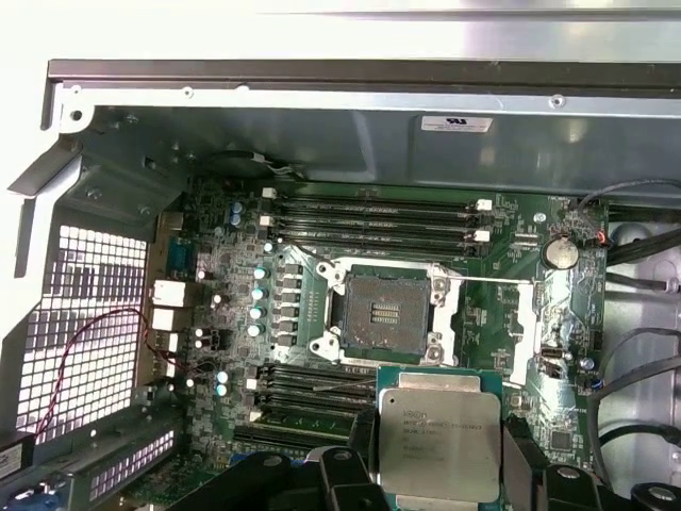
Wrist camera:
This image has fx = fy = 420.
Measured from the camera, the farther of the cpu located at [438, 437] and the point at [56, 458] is the point at [56, 458].
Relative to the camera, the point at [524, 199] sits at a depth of 271 millimetres.
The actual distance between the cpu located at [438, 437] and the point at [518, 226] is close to 174 millimetres.
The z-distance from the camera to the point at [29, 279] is 183 millimetres.
